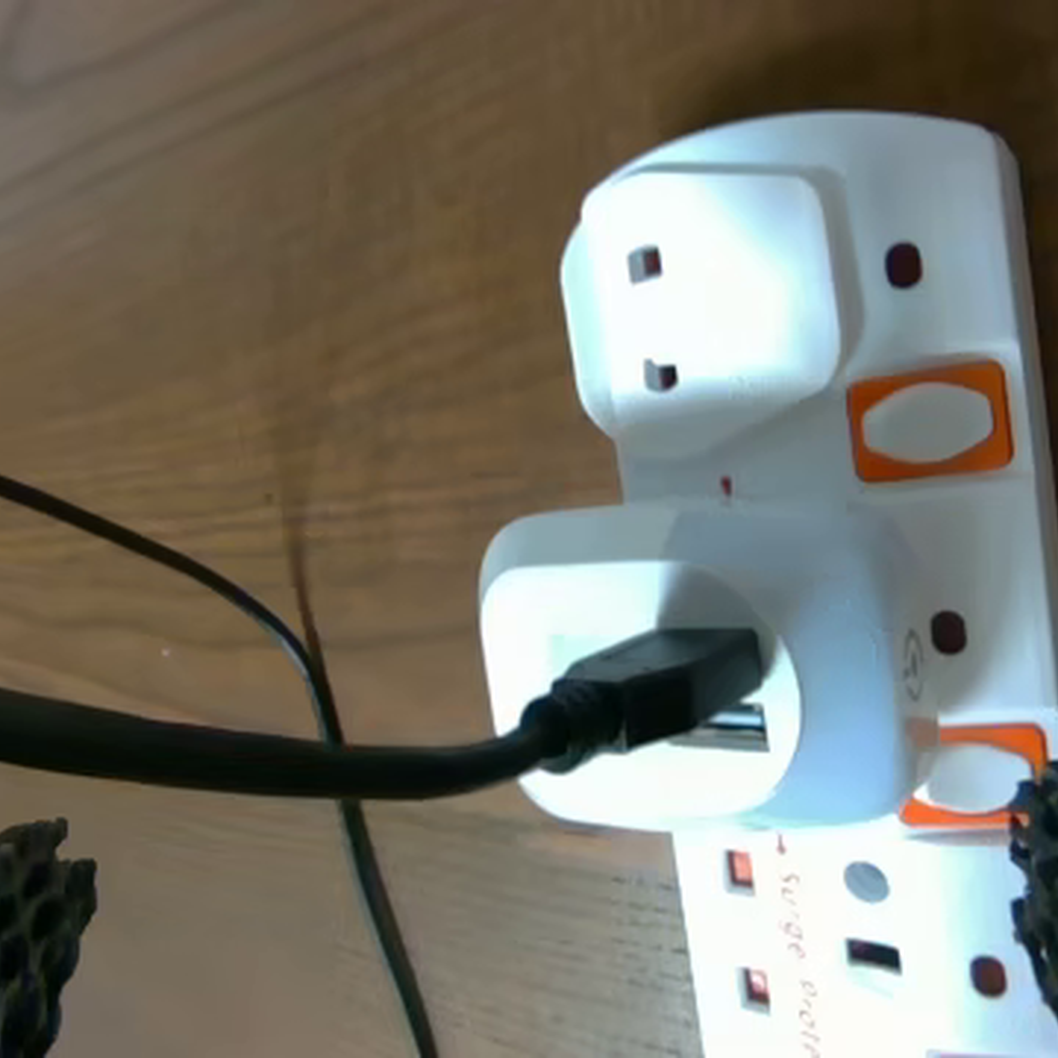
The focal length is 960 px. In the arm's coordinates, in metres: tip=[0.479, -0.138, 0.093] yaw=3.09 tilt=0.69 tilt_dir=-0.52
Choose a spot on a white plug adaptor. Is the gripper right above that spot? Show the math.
White plug adaptor: pixel (606, 574)
Going straight down, the gripper lands at: (702, 746)
Gap right in the image ≈ -0.015 m
Gap up in the image ≈ 0.022 m
Image right, in the arm's axes = (cos(yaw), sin(yaw)) = (cos(3.09), sin(3.09)) = (-0.999, 0.052)
Image up, in the arm's axes = (-sin(yaw), cos(yaw)) = (-0.052, -0.999)
Move = gap right × image right + gap up × image up = -0.015 × (-0.999, 0.052) + 0.022 × (-0.052, -0.999) = (0.014, -0.023) m
Goal = tip + move = (0.479, -0.138) + (0.014, -0.023) = (0.493, -0.161) m
Distance to move = √(0.014² + (-0.023)²) = 0.027 m
Lined up (within 0.02 m)? 0.027 ≥ 0.02, so no
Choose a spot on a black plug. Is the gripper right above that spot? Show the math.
Black plug: pixel (645, 689)
Going straight down, the gripper lands at: (702, 746)
Gap right in the image ≈ 0.005 m (as if seen from straight overhead; perspective puts the point's pixel left of the landing spot)
Gap up in the image ≈ 0.015 m
Image right, in the arm's axes = (cos(yaw), sin(yaw)) = (cos(3.09), sin(3.09)) = (-0.999, 0.052)
Image up, in the arm's axes = (-sin(yaw), cos(yaw)) = (-0.052, -0.999)
Move = gap right × image right + gap up × image up = 0.005 × (-0.999, 0.052) + 0.015 × (-0.052, -0.999) = (-0.006, -0.015) m
Goal = tip + move = (0.479, -0.138) + (-0.006, -0.015) = (0.473, -0.153) m
Distance to move = √((-0.006)² + (-0.015)²) = 0.016 m
Lined up (within 0.02 m)? 0.016 < 0.02, so yes
